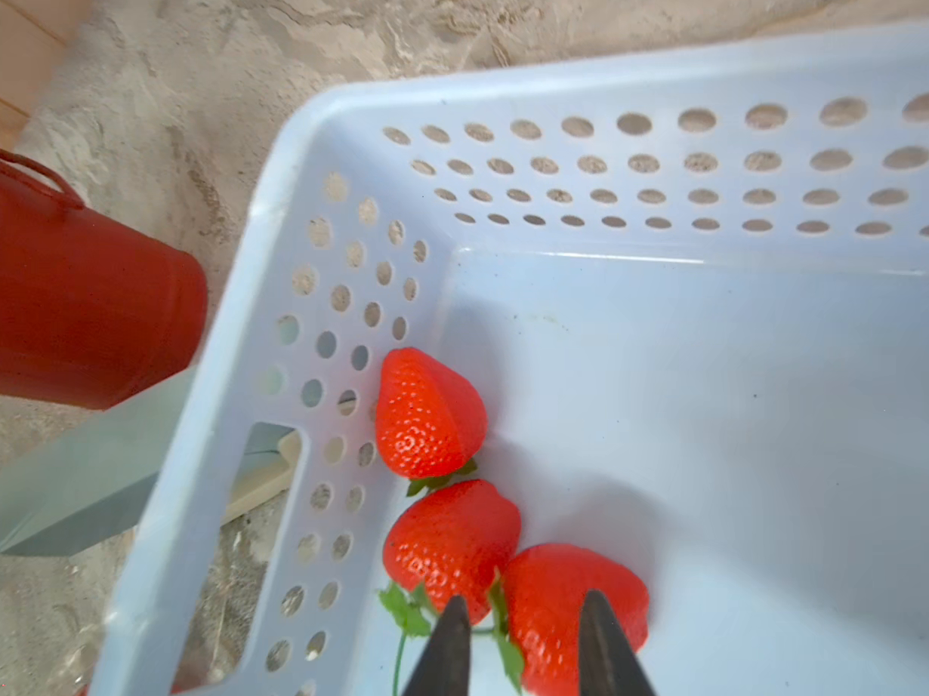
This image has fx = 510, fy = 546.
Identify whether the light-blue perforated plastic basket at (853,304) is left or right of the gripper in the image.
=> Pretty sure it's right.
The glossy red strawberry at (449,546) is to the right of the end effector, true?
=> no
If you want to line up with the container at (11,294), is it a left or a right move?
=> It's left for the container at (11,294).
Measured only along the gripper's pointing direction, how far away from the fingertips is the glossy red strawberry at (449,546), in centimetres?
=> 4.4 cm more.
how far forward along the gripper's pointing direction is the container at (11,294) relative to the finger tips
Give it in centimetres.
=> The container at (11,294) is 12.2 cm ahead.
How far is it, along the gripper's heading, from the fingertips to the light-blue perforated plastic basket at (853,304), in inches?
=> 3.2 in.
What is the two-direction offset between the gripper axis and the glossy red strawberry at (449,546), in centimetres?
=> It's 2.4 cm left and 3.0 cm down in the gripper's frame.
